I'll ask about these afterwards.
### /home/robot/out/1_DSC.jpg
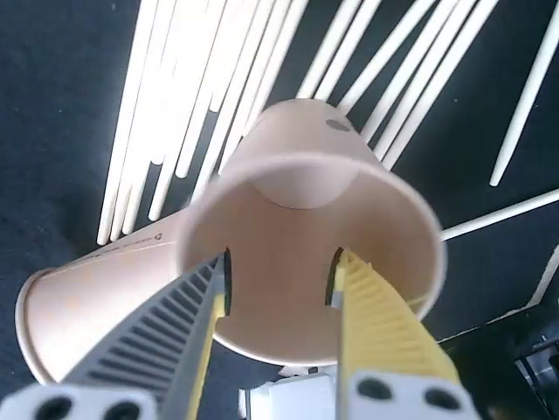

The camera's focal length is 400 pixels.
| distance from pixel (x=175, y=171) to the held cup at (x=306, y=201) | 68 millimetres |
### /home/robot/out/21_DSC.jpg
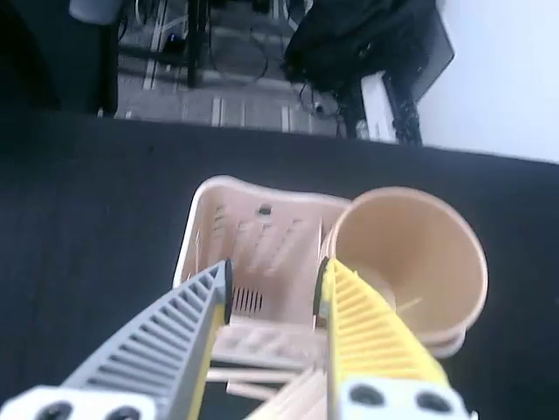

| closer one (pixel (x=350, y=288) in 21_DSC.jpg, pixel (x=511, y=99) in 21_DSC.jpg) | Pixel (x=350, y=288) in 21_DSC.jpg |
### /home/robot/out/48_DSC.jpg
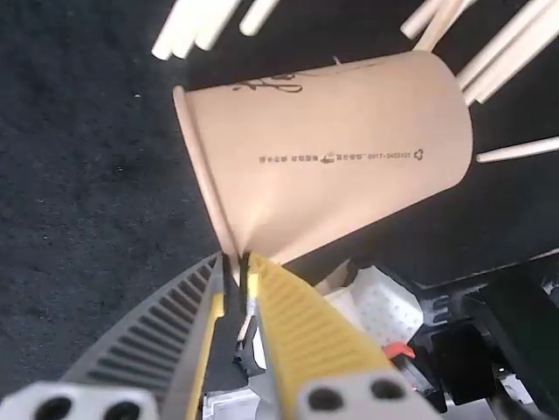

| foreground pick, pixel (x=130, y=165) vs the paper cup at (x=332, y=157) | The paper cup at (x=332, y=157) |
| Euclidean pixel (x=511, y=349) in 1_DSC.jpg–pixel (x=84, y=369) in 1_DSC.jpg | 287 millimetres |
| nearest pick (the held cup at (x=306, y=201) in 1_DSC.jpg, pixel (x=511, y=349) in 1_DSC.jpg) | The held cup at (x=306, y=201) in 1_DSC.jpg |
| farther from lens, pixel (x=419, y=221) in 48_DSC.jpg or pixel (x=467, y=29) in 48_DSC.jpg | Pixel (x=419, y=221) in 48_DSC.jpg |
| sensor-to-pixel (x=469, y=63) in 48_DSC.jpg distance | 167 millimetres |
